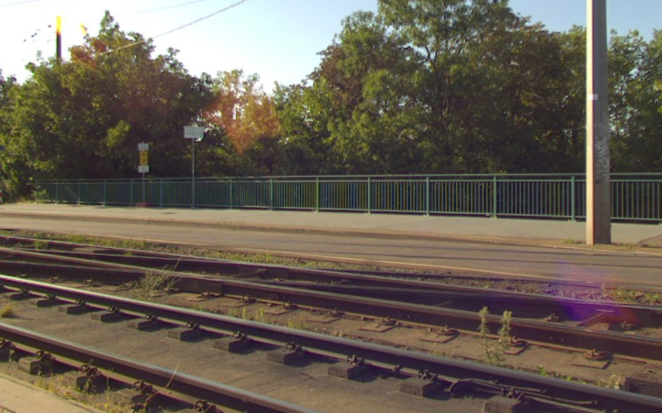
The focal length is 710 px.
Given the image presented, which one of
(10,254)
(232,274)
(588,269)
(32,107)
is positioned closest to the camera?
(588,269)

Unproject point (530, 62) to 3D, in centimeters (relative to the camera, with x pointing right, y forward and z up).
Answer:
(1227, 4371, 864)

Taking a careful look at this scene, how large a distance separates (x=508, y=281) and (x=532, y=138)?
3289cm

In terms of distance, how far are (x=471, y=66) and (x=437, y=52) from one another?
457cm

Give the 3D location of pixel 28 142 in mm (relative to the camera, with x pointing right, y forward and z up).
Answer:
(-16089, 37507, 3324)

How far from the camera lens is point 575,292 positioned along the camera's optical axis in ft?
27.1

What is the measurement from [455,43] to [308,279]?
36.1 m

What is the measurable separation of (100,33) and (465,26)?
830 inches

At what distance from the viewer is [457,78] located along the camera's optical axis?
46.7 m

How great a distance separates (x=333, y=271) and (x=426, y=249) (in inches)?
132

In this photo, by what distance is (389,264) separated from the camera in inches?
417

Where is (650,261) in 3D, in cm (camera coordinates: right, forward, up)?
(494, 1114, -82)

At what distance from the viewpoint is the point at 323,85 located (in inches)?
1610

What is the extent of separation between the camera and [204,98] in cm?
3748

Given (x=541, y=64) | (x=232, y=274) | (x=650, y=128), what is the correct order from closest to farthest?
(x=232, y=274) < (x=650, y=128) < (x=541, y=64)

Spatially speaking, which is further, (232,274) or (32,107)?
(32,107)

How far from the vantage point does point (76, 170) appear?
126 ft

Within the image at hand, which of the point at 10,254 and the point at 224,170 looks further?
the point at 224,170

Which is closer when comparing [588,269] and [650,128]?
[588,269]

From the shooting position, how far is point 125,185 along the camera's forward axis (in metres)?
38.0

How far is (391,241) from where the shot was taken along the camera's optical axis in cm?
1570

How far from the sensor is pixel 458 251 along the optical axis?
12.6 m

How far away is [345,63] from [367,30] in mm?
2295
